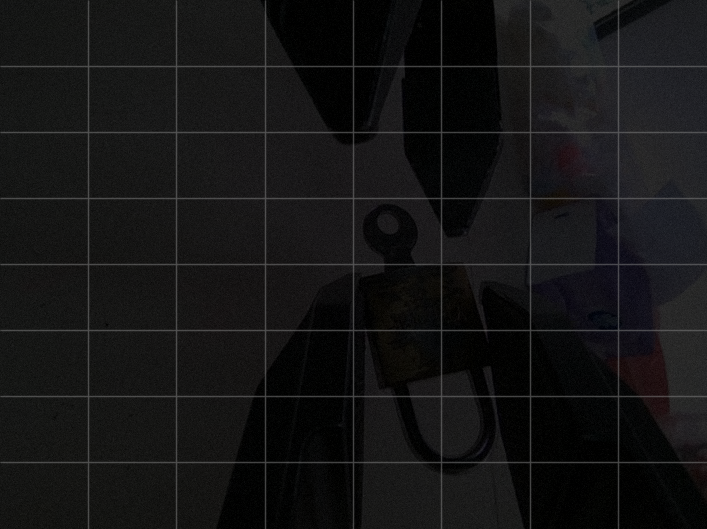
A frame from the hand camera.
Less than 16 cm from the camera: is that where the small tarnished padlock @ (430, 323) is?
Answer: Yep
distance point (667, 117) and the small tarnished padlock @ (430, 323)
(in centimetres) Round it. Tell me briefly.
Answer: The distance is about 81 cm.
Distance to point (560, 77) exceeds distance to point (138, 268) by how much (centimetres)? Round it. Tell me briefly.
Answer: by 29 cm
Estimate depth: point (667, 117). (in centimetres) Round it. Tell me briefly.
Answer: 71 cm from the camera.
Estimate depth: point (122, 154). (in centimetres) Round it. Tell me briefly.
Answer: Its depth is about 15 cm.
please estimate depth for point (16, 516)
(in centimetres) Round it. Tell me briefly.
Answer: It's about 11 cm away.
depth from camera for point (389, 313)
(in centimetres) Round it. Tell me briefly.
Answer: Roughly 10 cm from the viewpoint.
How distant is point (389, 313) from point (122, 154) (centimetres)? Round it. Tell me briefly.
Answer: I get 11 cm.
